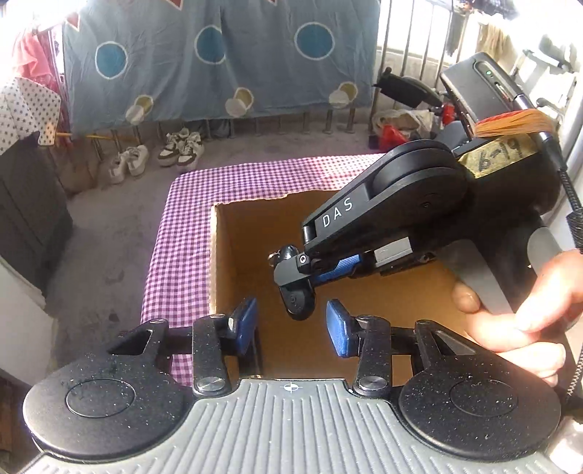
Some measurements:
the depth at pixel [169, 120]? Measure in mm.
About 1233 mm
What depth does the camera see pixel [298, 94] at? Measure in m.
About 1.285 m
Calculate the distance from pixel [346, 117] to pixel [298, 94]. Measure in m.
About 0.347 m
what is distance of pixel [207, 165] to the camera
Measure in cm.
About 124.1 cm
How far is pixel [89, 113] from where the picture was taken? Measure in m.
About 1.039 m
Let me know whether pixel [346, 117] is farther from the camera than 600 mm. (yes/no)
Yes
